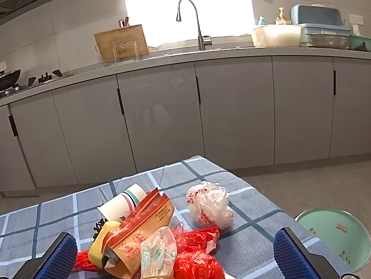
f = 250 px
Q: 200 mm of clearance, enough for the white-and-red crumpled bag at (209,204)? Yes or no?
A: yes
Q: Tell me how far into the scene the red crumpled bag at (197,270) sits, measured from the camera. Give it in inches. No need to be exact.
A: About 11 in from the camera.
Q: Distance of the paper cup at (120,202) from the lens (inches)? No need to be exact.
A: The camera is 17 in from the paper cup at (120,202).
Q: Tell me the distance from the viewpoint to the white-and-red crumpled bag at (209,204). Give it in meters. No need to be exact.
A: Looks like 0.41 m.
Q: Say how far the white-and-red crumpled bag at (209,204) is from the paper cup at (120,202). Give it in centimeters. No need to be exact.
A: About 16 cm apart.
